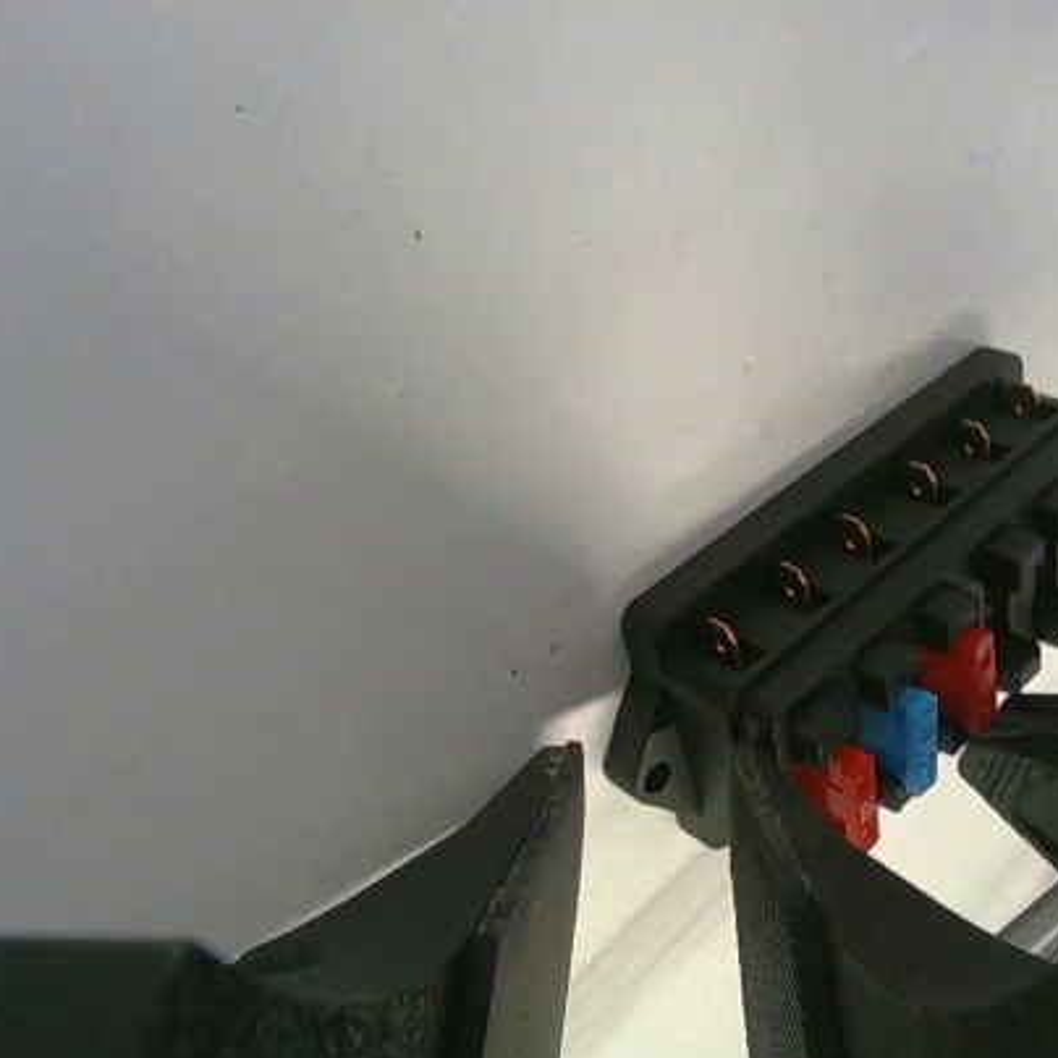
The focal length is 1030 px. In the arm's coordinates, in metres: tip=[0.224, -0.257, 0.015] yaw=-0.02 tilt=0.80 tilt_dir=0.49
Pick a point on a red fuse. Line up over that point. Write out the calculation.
Red fuse: at (959, 679)
Where the gripper would land: (616, 756)
Offset right in the picture ≈ 0.038 m
Offset up in the picture ≈ 0.012 m
Picture right, in the arm's axes = (cos(yaw), sin(yaw)) = (cos(-0.02), sin(-0.02)) = (1.000, -0.020)
Picture up, in the arm's axes = (-sin(yaw), cos(yaw)) = (0.020, 1.000)
Move = offset right × picture right + offset up × picture up = 0.038 × (1.000, -0.020) + 0.012 × (0.020, 1.000) = (0.038, 0.011) m
New position = tip + move = (0.224, -0.257) + (0.038, 0.011) = (0.262, -0.246) m
Length of the move = √(0.038² + 0.011²) = 0.040 m
Lined up already (within 0.02 m)? 0.040 ≥ 0.02, so no
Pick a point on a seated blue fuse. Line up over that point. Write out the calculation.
Seated blue fuse: at (902, 734)
Where the gripper would land: (616, 756)
Offset right in the picture ≈ 0.022 m
Offset up in the picture ≈ 0.010 m
Picture right, in the arm's axes = (cos(yaw), sin(yaw)) = (cos(-0.02), sin(-0.02)) = (1.000, -0.020)
Picture up, in the arm's axes = (-sin(yaw), cos(yaw)) = (0.020, 1.000)
Move = offset right × picture right + offset up × picture up = 0.022 × (1.000, -0.020) + 0.010 × (0.020, 1.000) = (0.022, 0.010) m
New position = tip + move = (0.224, -0.257) + (0.022, 0.010) = (0.246, -0.247) m
Length of the move = √(0.022² + 0.010²) = 0.024 m
Lined up already (within 0.02 m)? 0.024 ≥ 0.02, so no
